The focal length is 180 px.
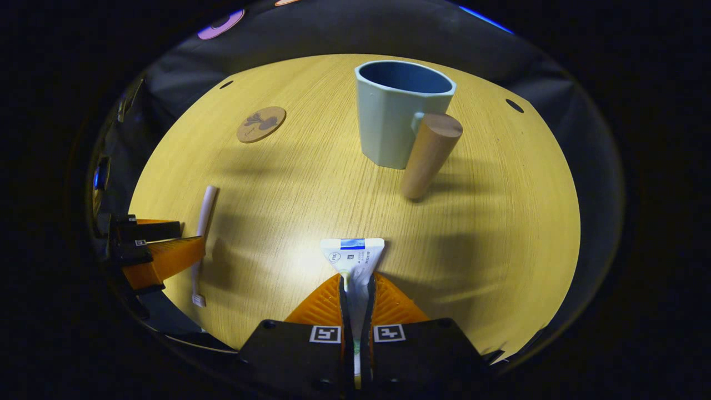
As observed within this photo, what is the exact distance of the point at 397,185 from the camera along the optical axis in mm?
170

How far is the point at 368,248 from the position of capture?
138 mm

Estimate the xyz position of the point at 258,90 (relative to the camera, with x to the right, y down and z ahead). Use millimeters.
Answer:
(-215, -282, 266)

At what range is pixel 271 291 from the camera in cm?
14.0

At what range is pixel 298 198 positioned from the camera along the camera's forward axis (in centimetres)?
17.2

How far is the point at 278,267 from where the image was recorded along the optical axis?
0.149m

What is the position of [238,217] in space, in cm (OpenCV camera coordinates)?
(-13.4, 1.7, 16.8)

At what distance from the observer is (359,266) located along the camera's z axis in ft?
0.426

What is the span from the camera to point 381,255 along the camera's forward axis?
14.8 cm

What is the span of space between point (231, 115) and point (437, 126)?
359 millimetres

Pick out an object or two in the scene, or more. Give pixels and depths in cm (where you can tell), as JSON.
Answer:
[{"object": "toothbrush", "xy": [203, 233]}, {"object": "pale green cup", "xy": [397, 114], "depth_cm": 10.7}, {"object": "wooden handle", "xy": [429, 155], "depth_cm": 9.1}, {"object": "white toothpaste tube", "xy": [354, 258], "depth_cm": 13.4}]

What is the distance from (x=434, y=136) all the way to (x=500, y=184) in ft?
0.536

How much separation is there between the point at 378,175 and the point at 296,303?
0.536ft

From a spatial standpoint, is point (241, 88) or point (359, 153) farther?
point (241, 88)

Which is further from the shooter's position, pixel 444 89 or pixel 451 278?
pixel 451 278

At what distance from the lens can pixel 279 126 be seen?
21.1cm

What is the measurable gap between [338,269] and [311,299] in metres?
0.038

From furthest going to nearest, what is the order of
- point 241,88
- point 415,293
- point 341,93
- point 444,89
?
1. point 241,88
2. point 341,93
3. point 415,293
4. point 444,89
